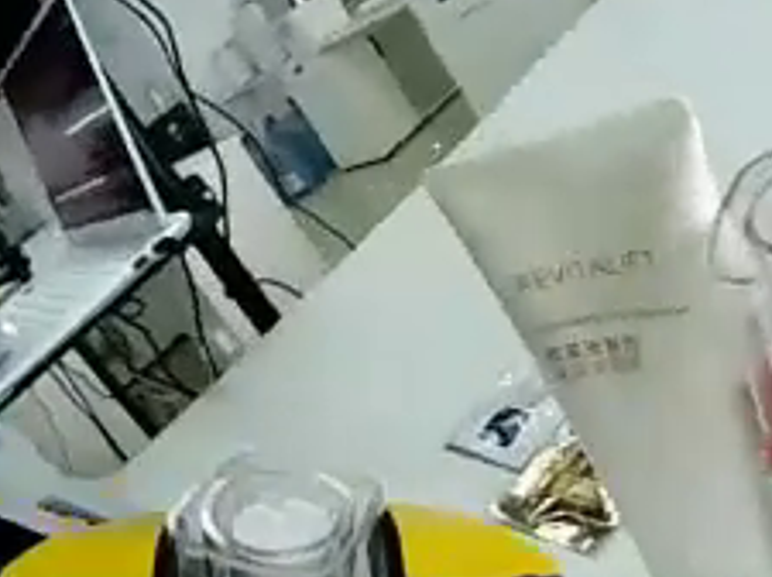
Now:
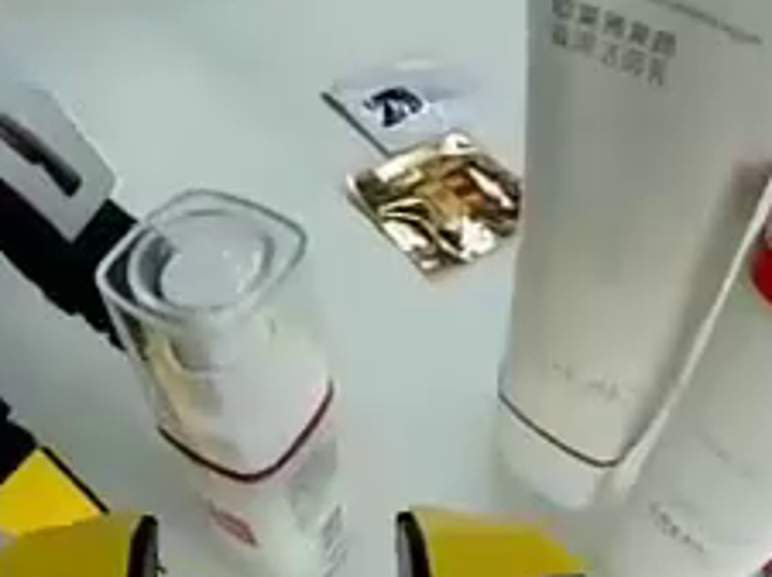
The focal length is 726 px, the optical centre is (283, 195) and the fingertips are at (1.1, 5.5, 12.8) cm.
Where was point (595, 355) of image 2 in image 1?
[718, 562]
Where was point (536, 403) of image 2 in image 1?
out of view
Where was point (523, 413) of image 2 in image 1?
out of view
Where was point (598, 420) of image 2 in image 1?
out of view
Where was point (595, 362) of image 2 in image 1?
[721, 566]
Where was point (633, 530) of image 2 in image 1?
out of view
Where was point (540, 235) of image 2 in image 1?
[629, 505]
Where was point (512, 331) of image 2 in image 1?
[654, 576]
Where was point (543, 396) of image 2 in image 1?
out of view
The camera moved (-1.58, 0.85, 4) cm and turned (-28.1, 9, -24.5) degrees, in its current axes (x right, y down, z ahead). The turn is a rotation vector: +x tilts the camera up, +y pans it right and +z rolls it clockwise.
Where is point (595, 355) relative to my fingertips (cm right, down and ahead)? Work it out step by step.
In image 1: (718, 562)
Lens distortion: too large to triangulate
Depth by eye ≈ 13.8 cm
Right of the camera ≈ 6.5 cm
Down from the camera ≈ 3.3 cm
Offset = (right, down, depth) − fingertips = (6.5, 3.3, 13.8) − (1.1, 5.5, 12.8) = (5.4, -2.2, 1.0) cm
If I closed now, would that point be between the fingertips? no
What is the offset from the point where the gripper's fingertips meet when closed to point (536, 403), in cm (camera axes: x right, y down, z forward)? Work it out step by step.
In image 1: out of view, so can't triangulate
Depth by eye ≈ 16.3 cm
Right of the camera ≈ 6.1 cm
Down from the camera ≈ 5.0 cm
Offset = (right, down, depth) − fingertips = (6.1, 5.0, 16.3) − (1.1, 5.5, 12.8) = (5.0, -0.5, 3.5) cm
If I closed now, would that point be between the fingertips? no
